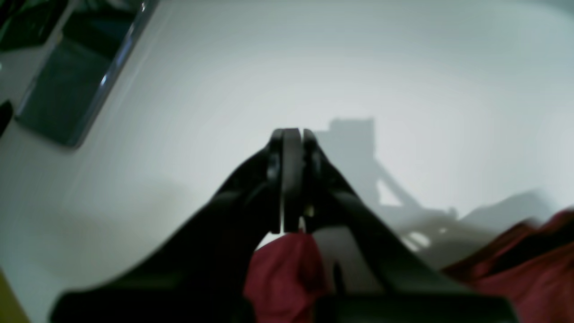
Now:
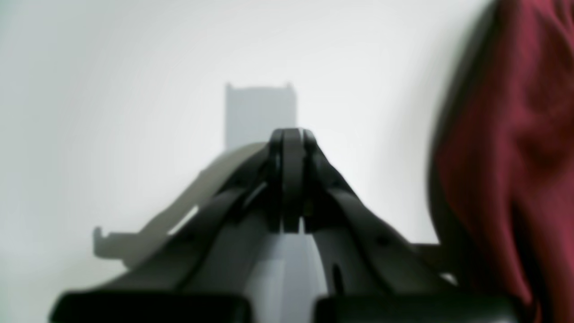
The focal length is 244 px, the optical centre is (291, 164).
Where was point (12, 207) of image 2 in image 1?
out of view
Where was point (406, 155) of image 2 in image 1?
out of view
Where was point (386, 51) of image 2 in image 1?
out of view
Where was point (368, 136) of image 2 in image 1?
out of view
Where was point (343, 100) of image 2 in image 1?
out of view
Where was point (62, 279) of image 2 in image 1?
out of view
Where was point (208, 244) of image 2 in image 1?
on the gripper
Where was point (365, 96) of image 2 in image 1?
out of view
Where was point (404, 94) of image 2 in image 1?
out of view
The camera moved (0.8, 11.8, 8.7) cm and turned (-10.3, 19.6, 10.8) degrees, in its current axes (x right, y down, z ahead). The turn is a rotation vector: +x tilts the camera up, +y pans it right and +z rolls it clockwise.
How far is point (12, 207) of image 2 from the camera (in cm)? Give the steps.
Same point in image 1: out of view, so can't triangulate
Estimated depth ≈ 12.6 cm
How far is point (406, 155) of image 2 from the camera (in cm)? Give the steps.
Same point in image 1: out of view, so can't triangulate
Estimated depth ≈ 11.4 cm
